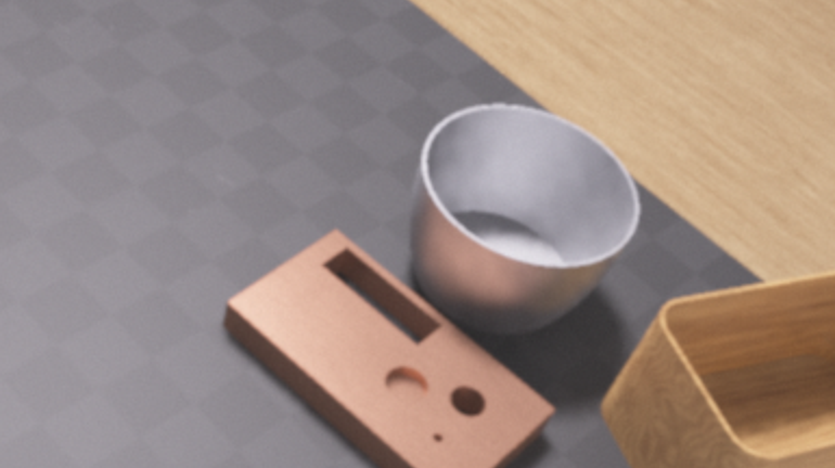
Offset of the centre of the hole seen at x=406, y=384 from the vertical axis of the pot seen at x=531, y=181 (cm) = 12
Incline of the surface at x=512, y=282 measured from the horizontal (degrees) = 87
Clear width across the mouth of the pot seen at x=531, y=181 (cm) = 12
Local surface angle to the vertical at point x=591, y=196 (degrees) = 7
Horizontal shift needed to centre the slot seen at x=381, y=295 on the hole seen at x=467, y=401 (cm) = 8
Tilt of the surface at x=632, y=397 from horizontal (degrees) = 90
